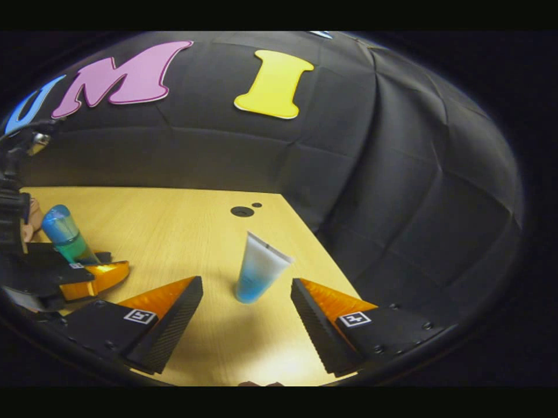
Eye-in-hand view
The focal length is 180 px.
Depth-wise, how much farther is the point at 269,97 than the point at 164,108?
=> The point at 269,97 sits 7.1 cm further back.
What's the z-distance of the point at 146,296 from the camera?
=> The camera is 7.6 cm from the point at 146,296.
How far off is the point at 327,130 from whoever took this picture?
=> About 45.0 cm from the camera.
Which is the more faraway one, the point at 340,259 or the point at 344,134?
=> The point at 340,259 is farther.
